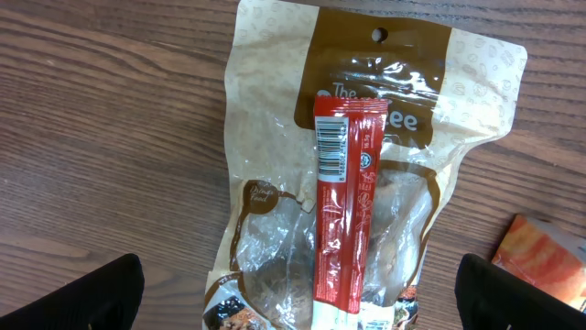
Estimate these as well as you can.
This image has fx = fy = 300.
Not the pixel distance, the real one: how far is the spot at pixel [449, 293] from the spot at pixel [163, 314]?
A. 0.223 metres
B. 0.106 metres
A.
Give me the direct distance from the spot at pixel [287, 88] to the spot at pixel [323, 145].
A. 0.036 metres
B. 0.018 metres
A.
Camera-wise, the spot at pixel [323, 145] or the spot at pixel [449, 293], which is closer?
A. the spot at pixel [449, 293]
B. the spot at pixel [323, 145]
B.
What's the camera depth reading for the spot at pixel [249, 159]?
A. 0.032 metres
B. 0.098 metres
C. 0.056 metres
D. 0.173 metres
D.
